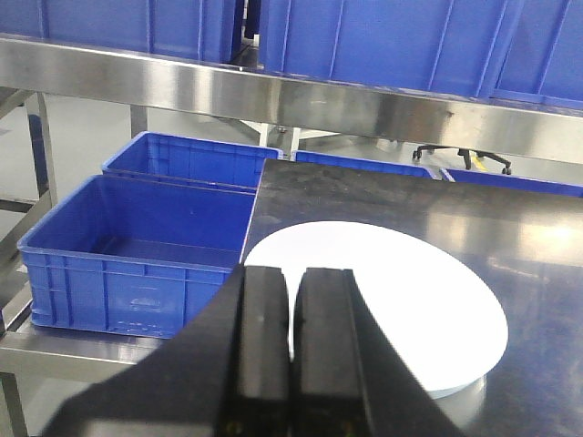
In this image, the depth of the spot at (224, 87) is roughly 55.8 cm.
Of the spot at (421, 230) and the spot at (75, 310), the shallower in depth is the spot at (421, 230).
In camera coordinates, the spot at (285, 225) has a depth of 43.6 cm.
The spot at (295, 65) has a depth from the camera of 59.2 cm.
A straight line from the spot at (75, 310) to the spot at (295, 65) would be 59.1 cm long.
